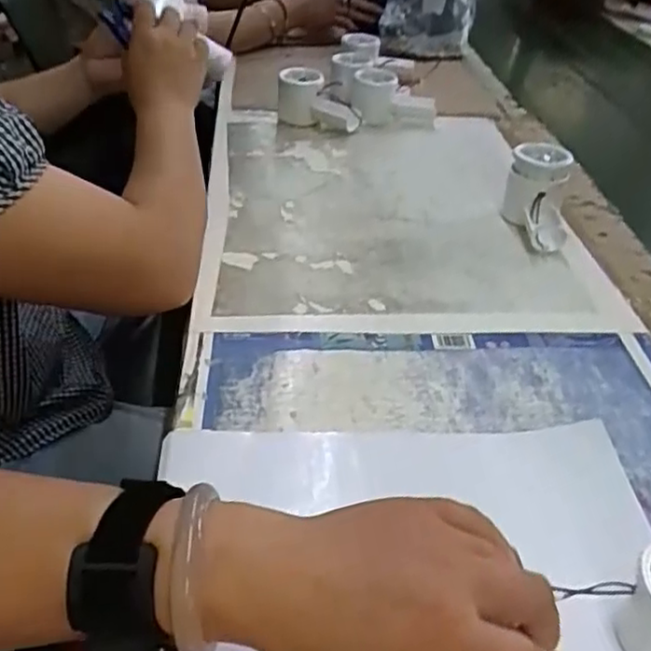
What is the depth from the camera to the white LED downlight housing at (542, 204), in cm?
68.1
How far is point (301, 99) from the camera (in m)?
0.857
